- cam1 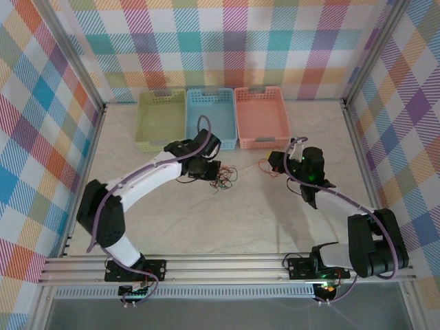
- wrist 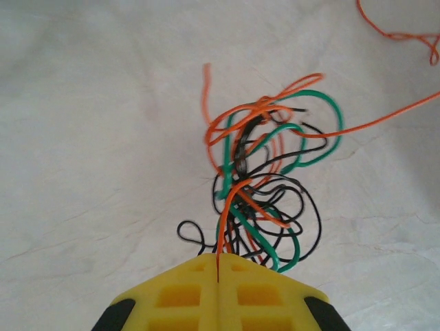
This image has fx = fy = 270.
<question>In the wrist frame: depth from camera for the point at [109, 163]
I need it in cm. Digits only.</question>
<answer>19.8</answer>
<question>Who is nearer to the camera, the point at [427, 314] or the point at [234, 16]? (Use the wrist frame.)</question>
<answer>point at [234, 16]</answer>
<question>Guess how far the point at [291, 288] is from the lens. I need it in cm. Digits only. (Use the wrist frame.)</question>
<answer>6.7</answer>
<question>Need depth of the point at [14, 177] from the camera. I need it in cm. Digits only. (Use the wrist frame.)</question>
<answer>18.7</answer>
